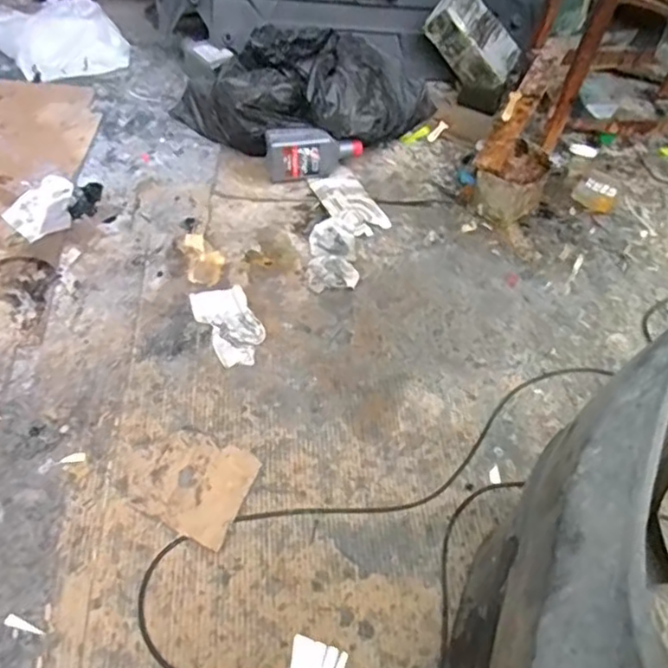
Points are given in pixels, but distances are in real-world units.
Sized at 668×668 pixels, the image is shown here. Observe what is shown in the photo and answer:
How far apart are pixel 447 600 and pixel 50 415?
69.0 cm

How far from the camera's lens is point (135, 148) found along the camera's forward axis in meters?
1.510

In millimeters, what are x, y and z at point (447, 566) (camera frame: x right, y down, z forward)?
(166, 339, 890)

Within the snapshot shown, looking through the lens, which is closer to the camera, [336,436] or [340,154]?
[336,436]

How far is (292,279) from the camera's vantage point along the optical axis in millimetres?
1239

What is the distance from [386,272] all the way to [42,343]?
0.667 m

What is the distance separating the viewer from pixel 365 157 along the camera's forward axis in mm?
1531

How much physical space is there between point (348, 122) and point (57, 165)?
2.220 feet

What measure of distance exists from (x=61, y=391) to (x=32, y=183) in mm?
564

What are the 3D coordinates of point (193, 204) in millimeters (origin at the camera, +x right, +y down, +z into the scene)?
(-313, -288, 1369)

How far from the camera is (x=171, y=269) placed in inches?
49.06

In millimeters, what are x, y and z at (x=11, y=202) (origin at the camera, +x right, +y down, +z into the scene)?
(-689, -280, 1317)

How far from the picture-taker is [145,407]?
3.373ft

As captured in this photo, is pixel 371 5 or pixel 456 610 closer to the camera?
pixel 456 610

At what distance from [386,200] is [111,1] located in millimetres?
1247

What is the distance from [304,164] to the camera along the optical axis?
4.663ft

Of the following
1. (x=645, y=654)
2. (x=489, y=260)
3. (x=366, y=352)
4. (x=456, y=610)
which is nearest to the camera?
(x=645, y=654)

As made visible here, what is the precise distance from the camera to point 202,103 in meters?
1.527

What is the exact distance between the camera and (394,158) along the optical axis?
1.537m

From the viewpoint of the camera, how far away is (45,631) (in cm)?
80.3

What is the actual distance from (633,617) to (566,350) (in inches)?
32.78

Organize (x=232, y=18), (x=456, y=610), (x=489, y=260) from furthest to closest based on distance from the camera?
(x=232, y=18) > (x=489, y=260) > (x=456, y=610)
